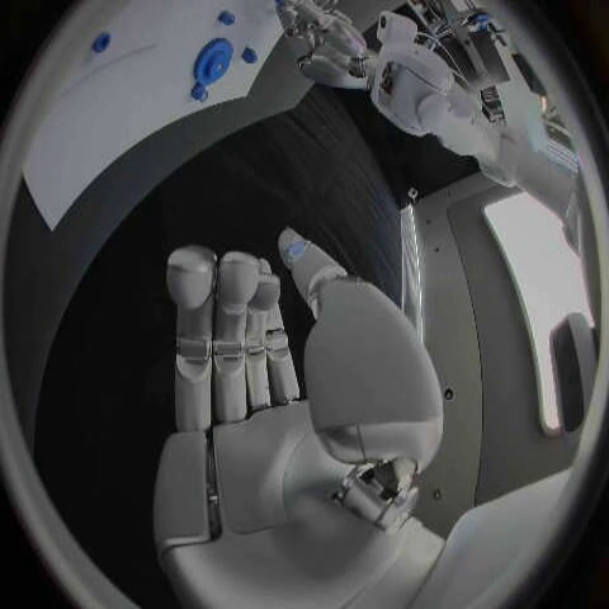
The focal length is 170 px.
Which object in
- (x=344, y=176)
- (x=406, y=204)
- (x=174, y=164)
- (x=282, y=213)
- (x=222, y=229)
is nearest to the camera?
(x=174, y=164)

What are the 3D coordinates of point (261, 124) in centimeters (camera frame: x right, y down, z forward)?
(-23.8, -91.4, 83.9)

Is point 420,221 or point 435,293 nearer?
point 435,293

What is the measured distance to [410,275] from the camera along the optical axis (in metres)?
1.77

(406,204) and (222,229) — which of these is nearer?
(222,229)

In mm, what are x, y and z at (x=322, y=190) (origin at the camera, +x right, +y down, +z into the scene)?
(162, -639, 1088)

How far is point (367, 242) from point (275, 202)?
866mm

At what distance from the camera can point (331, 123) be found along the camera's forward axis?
58.15 inches

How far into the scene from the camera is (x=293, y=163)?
3.124 ft

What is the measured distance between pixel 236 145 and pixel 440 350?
2.05 meters

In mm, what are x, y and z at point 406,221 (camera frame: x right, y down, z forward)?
(1687, -1061, 2268)

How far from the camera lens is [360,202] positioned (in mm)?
1437

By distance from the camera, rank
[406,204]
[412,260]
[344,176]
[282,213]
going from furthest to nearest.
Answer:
[406,204] > [412,260] > [344,176] > [282,213]

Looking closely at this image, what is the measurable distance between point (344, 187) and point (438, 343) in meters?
1.48

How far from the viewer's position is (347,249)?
1.12 meters

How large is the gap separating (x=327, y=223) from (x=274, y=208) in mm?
393

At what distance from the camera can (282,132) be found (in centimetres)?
94.4

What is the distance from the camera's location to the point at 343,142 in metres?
1.53

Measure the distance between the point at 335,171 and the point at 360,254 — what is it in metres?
0.61

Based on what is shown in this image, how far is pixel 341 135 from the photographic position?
1.57 metres

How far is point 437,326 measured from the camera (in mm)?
1408

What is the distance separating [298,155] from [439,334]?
1.79 metres
